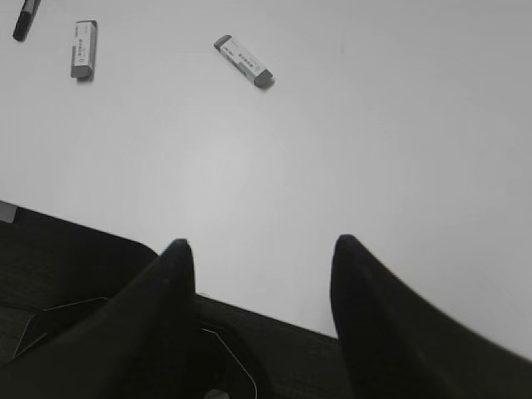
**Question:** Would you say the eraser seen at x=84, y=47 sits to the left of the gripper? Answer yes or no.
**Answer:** yes

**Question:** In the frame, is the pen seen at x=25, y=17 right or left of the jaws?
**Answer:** left

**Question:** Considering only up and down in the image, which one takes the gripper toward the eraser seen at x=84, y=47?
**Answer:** up

